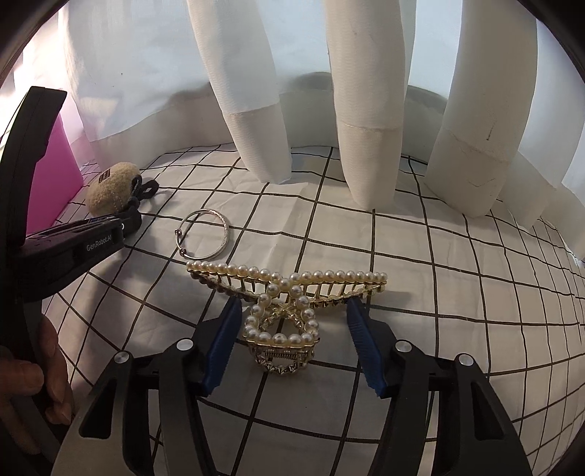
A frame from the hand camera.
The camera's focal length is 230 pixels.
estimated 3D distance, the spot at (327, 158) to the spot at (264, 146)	0.078 m
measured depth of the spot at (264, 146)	0.172 m
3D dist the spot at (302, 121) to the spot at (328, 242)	0.155 m
